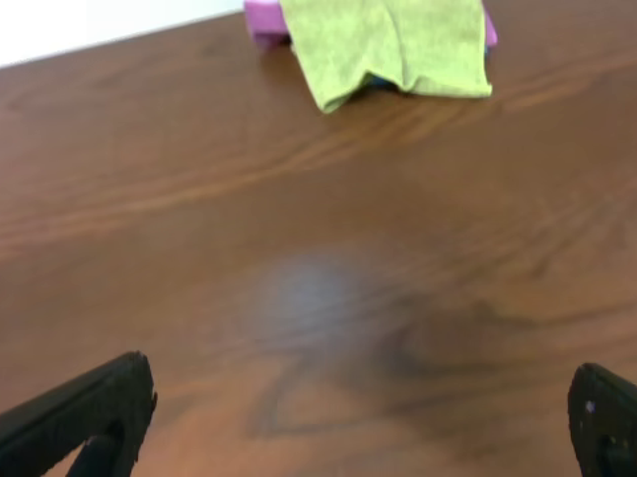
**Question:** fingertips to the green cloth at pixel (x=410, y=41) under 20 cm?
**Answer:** no

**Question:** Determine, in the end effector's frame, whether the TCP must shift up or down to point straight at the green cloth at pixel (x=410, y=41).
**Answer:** up

